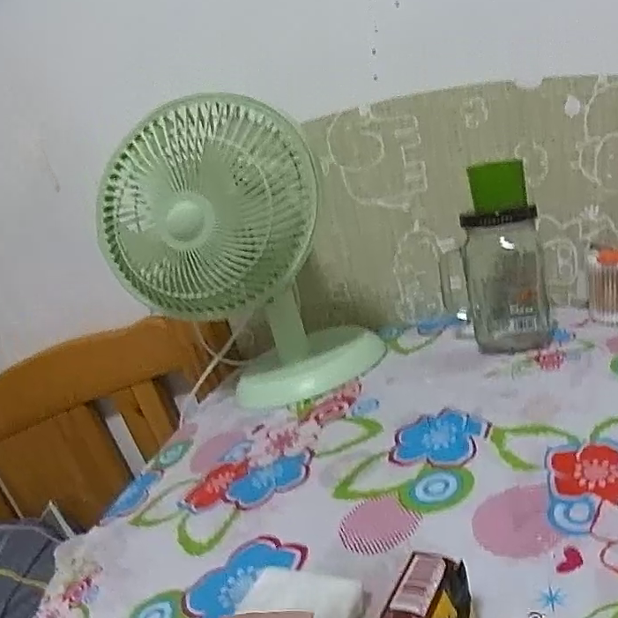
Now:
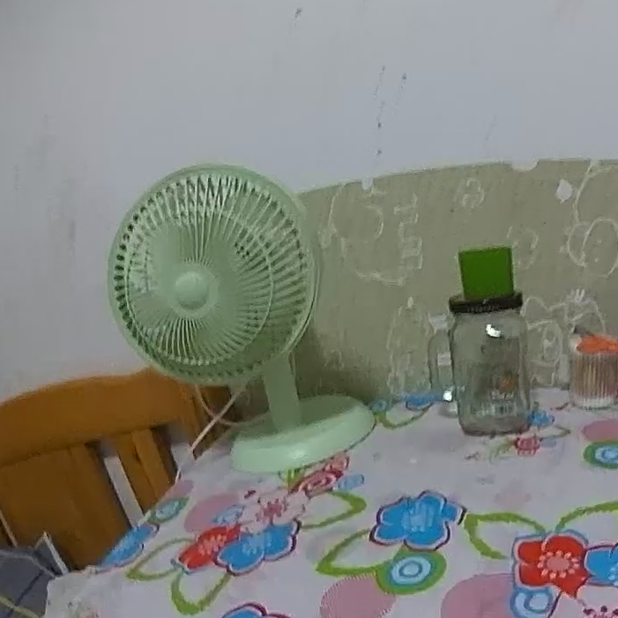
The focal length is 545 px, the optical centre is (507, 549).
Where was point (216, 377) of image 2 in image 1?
[216, 311]
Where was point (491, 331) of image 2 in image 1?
[505, 244]
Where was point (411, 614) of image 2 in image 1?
[439, 532]
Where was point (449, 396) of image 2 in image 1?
[463, 316]
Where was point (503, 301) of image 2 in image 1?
[517, 212]
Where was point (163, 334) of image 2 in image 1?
[158, 272]
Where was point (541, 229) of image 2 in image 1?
[550, 146]
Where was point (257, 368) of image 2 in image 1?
[259, 298]
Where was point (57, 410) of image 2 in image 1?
[54, 373]
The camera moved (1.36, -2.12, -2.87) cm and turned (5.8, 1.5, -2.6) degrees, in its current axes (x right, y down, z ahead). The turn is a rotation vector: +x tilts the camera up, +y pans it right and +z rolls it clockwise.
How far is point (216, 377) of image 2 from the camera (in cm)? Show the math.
In image 1: (216, 311)
Lens distortion: too large to triangulate
Depth by eye ≈ 45.3 cm
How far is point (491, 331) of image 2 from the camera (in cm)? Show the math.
In image 1: (505, 244)
Lens distortion: too large to triangulate
Depth by eye ≈ 48.6 cm
